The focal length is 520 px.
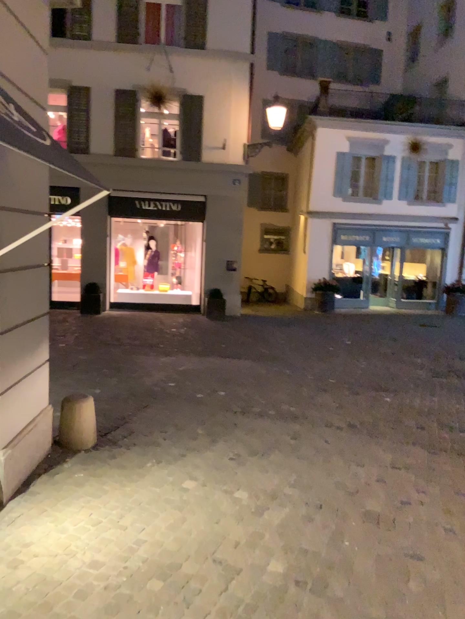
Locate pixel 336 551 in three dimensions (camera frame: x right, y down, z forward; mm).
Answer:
(622, 1473, 3047)

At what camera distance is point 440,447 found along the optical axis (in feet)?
15.9

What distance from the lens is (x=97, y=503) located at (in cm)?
345

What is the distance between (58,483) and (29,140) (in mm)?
2563

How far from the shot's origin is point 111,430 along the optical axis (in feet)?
15.8

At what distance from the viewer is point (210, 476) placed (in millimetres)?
3992

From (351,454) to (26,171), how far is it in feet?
11.6

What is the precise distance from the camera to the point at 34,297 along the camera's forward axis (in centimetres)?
388

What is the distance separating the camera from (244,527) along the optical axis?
10.7 ft

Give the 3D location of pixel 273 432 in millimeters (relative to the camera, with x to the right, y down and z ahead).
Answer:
(406, 1258, 4969)

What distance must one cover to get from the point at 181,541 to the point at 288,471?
4.40 ft

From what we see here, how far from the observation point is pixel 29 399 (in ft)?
12.6

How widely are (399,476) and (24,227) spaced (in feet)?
11.5

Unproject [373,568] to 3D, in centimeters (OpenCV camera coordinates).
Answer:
(80, 150, 290)

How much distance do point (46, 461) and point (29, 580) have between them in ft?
4.97

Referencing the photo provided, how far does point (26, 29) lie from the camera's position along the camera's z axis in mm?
3539

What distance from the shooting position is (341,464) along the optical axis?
4.36 metres
